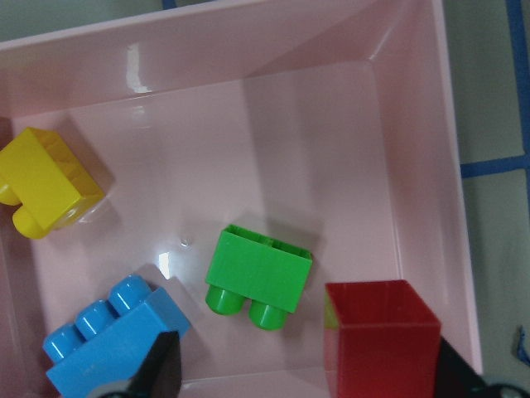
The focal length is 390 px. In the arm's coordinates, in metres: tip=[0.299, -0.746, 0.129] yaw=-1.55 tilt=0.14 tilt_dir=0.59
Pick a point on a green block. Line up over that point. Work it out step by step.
Green block: pixel (257, 274)
Going straight down, the gripper lands at: (296, 287)
Offset right in the image ≈ -0.025 m
Offset up in the image ≈ 0.009 m
Image right, in the arm's axes = (cos(yaw), sin(yaw)) = (cos(-1.55), sin(-1.55)) = (0.021, -1.000)
Image up, in the arm's axes = (-sin(yaw), cos(yaw)) = (1.000, 0.021)
Move = offset right × image right + offset up × image up = -0.025 × (0.021, -1.000) + 0.009 × (1.000, 0.021) = (0.008, 0.025) m
New position = tip + move = (0.299, -0.746) + (0.008, 0.025) = (0.307, -0.721) m
Length of the move = √(0.008² + 0.025²) = 0.026 m
Lined up before moving (within 0.02 m)? 0.026 ≥ 0.02, so no
